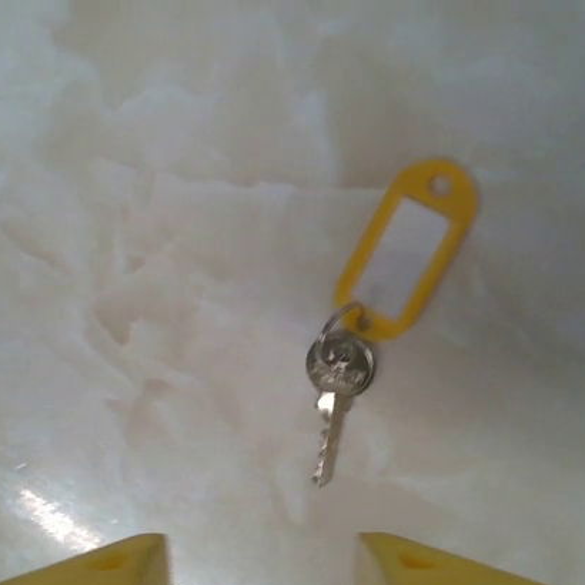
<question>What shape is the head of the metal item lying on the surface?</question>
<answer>Round</answer>
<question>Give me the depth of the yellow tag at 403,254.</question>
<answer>About 14.6 centimetres</answer>
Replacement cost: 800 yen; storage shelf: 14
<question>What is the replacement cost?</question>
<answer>The replacement cost is 800 yen.</answer>
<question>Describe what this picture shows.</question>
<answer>A silver key on a ring with a yellow tag lies on a pale marbled surface, with two yellow gripper tips at the bottom edge.</answer>
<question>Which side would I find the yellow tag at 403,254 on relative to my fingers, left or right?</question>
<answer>Right</answer>
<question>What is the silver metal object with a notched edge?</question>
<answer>A key</answer>
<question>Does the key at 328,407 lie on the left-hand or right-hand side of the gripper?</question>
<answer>Right</answer>
